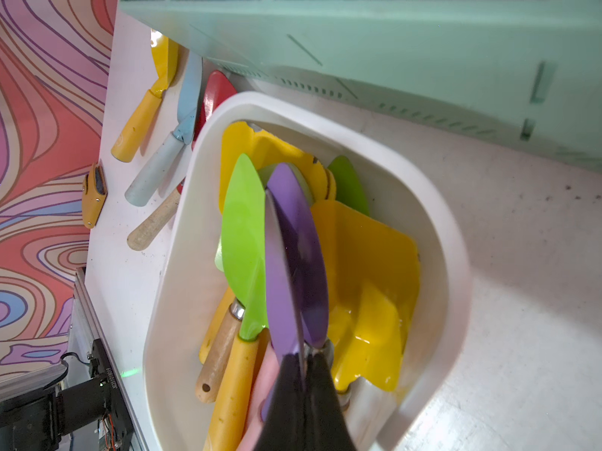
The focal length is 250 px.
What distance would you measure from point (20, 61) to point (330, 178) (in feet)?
2.044

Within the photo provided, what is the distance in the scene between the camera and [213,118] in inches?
5.86

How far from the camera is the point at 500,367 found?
0.116 meters

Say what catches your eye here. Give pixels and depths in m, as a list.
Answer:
- purple shovel [300, 250]: 0.114 m

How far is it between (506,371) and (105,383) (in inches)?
22.93

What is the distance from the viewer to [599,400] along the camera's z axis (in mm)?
96

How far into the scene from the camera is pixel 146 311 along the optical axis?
375 millimetres

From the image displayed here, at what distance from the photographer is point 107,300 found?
0.485 m

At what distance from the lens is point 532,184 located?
10.8 centimetres

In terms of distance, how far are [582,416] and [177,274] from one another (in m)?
0.232

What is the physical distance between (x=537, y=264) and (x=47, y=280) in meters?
0.853

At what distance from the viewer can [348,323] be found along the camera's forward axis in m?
0.141

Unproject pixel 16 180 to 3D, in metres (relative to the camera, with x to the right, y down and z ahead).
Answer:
(-0.544, -0.080, 0.500)

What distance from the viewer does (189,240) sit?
18.7cm

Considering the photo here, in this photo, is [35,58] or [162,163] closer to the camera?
[162,163]

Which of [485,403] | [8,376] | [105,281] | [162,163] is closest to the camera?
[485,403]

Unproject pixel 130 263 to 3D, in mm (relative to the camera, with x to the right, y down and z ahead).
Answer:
(-272, 57, 414)

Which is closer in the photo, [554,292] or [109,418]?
[554,292]
